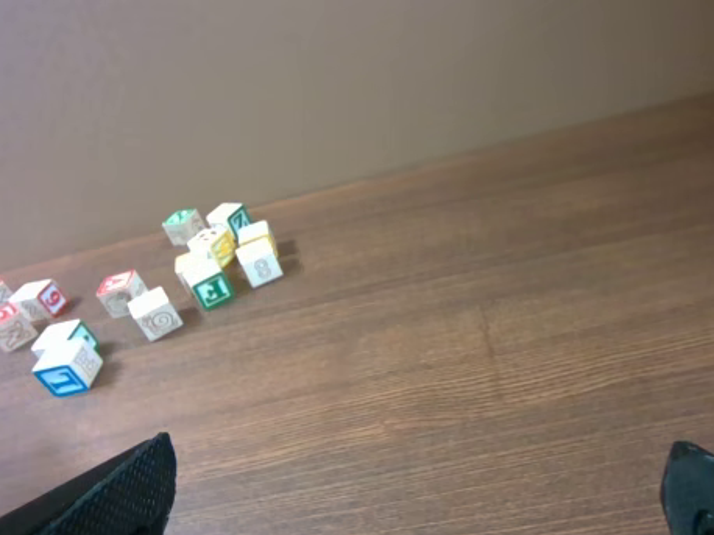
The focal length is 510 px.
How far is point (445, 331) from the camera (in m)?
0.364
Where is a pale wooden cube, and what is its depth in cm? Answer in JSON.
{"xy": [151, 311], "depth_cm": 42.1}
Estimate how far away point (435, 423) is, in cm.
30.1
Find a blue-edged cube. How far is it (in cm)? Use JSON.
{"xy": [69, 365], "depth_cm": 38.3}
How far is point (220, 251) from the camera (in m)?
0.488
